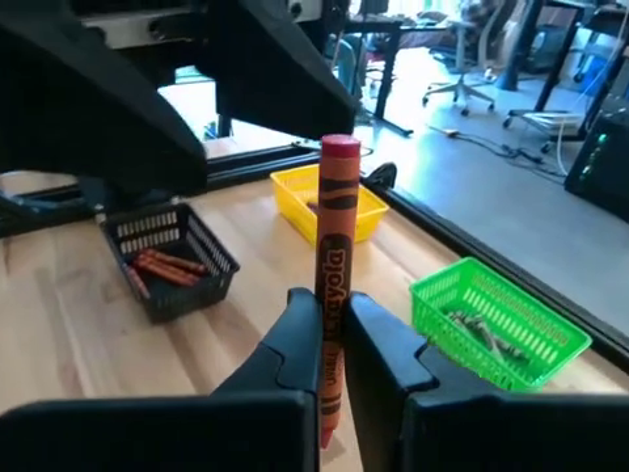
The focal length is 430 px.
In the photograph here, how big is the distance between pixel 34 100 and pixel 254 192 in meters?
0.60

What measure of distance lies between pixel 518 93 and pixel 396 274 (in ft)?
15.24

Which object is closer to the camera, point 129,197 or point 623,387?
point 623,387

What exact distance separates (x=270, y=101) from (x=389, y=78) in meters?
3.46

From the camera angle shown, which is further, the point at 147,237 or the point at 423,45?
the point at 423,45

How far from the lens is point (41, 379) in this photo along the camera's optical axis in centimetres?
38.1

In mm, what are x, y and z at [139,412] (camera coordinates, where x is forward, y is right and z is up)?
(34, -14, -14)

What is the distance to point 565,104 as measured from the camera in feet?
12.67

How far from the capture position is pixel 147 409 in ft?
0.11

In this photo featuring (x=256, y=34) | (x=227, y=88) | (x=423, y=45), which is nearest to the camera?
(x=256, y=34)

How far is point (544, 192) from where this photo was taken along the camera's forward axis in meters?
2.82

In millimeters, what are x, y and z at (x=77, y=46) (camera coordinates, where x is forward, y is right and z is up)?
(87, -50, 40)

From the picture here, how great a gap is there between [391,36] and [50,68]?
3.38 meters

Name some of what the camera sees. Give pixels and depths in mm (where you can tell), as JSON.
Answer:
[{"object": "orange-red crayon", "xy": [333, 249], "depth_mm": 92}, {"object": "black mesh bin", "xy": [167, 268]}]

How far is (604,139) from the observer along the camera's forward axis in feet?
8.54

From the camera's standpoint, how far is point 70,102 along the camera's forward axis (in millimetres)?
90

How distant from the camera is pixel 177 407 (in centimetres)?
3.5

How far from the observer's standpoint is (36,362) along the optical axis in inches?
15.53
